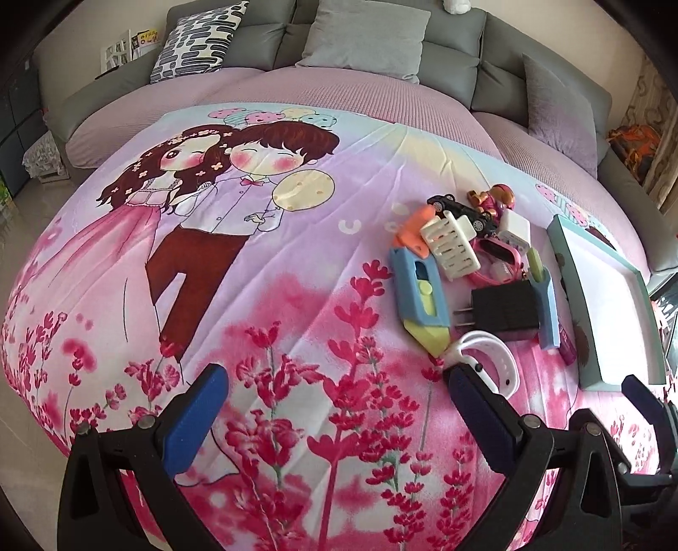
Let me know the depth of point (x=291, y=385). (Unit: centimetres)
14.8 cm from the camera.
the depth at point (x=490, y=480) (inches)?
4.7 in or so.
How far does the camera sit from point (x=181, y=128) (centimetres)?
Approximately 30.4 cm.
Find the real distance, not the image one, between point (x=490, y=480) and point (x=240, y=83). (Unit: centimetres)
The distance is about 86.8 cm.
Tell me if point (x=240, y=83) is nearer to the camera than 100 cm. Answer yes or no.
yes
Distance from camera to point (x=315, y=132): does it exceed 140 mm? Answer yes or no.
yes
